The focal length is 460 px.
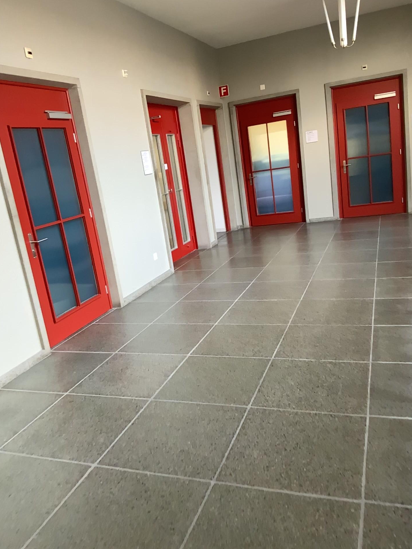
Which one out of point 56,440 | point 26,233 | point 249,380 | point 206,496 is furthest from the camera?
point 26,233

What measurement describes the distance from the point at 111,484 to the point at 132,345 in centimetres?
181

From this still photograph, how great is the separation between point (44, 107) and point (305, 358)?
3256mm

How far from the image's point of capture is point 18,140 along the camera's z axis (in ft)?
13.0

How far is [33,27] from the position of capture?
4.14 meters

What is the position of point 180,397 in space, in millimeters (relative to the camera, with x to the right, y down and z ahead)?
(-171, 819, 3078)

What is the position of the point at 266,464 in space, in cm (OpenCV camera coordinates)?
(30, 95, 231)

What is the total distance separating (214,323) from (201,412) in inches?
59.9

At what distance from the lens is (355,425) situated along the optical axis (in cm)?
253

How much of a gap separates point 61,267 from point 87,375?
4.60 feet

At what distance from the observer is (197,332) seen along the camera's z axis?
418 centimetres

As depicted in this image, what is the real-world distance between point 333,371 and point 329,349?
0.35 m

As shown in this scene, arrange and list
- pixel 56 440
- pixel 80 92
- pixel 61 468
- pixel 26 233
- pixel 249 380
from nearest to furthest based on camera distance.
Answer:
pixel 61 468
pixel 56 440
pixel 249 380
pixel 26 233
pixel 80 92

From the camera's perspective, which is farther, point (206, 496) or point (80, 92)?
point (80, 92)

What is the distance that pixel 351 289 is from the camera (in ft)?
15.6

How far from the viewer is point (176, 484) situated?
7.42 ft

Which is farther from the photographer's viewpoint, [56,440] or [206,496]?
[56,440]

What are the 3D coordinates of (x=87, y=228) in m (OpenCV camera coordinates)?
(-1.27, -0.49, 4.96)

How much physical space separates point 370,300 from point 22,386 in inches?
124

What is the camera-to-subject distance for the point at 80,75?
470cm

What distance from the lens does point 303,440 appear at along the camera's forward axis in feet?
8.06

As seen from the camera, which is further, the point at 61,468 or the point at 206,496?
the point at 61,468

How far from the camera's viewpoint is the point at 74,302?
478 cm
